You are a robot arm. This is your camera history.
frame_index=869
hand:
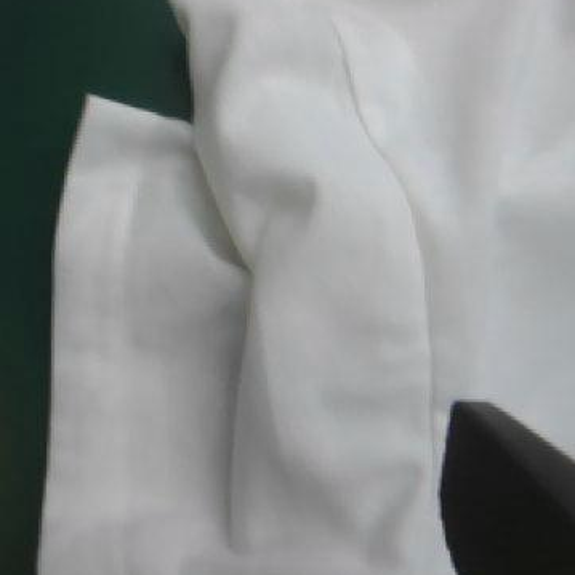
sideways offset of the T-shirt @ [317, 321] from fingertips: Right by 3 cm
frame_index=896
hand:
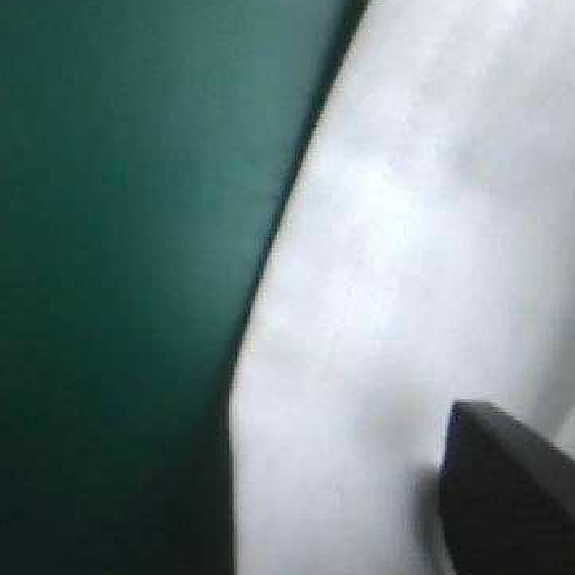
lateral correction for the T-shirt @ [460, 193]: Right by 4 cm
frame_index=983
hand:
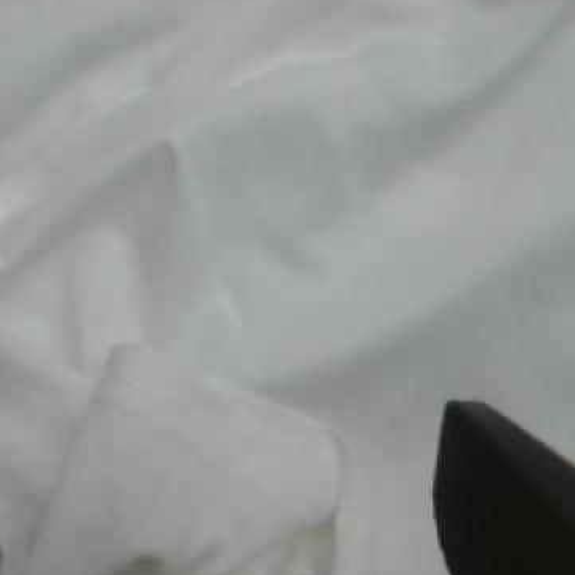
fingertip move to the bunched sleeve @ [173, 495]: Left by 1 cm, then down by 7 cm, then forward by 8 cm
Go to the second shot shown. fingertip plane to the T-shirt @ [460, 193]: 2 cm
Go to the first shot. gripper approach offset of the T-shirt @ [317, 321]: 8 cm
